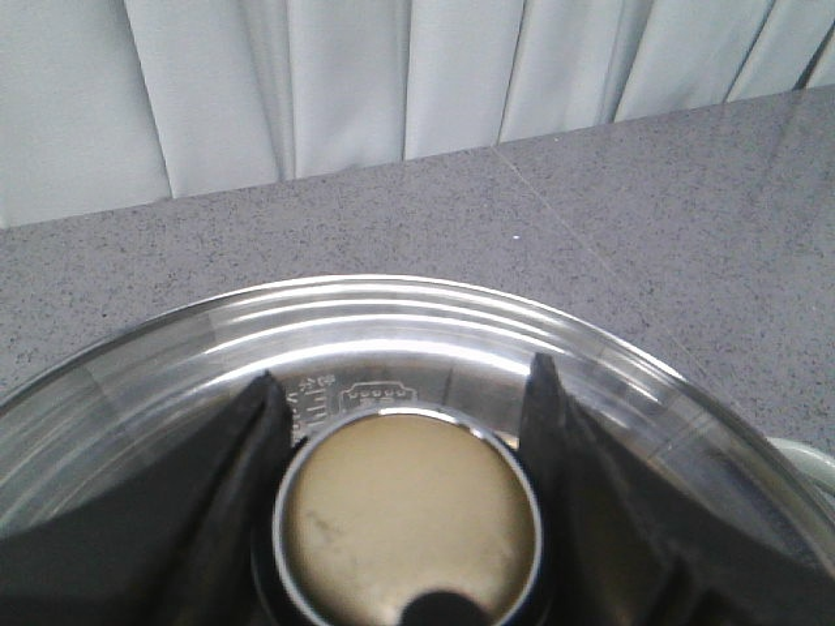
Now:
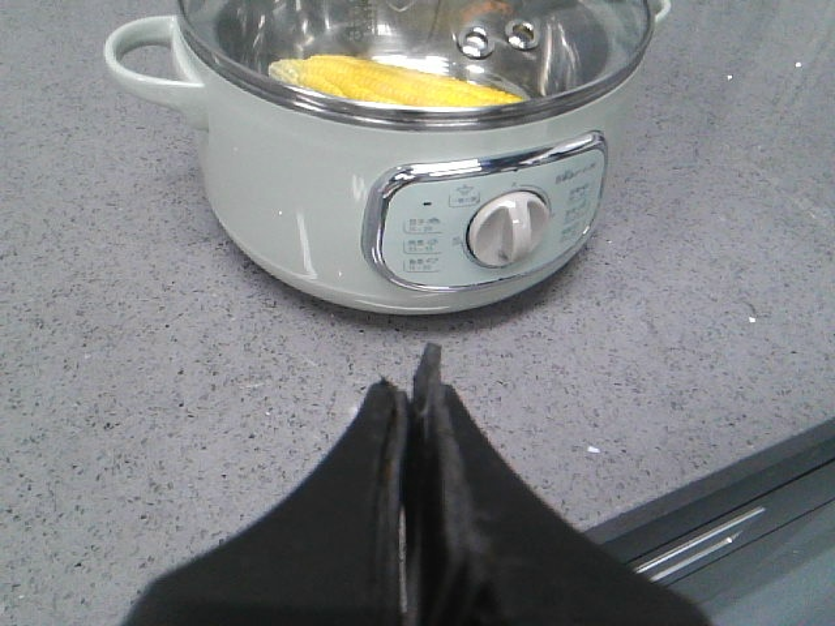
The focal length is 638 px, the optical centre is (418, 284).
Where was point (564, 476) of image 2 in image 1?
out of view
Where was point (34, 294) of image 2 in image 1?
out of view
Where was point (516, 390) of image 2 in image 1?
out of view
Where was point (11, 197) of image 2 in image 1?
out of view
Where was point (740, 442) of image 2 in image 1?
out of view
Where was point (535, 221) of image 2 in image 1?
out of view
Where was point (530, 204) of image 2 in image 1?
out of view
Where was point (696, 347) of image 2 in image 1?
out of view
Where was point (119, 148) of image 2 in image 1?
out of view
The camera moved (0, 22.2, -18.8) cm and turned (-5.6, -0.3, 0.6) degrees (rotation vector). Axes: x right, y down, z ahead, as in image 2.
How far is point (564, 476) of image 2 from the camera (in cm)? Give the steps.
Same point in image 1: out of view, so can't triangulate
Estimated depth ≈ 29.7 cm
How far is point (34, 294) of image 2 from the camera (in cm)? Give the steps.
Same point in image 1: out of view, so can't triangulate
Estimated depth ≈ 35.8 cm
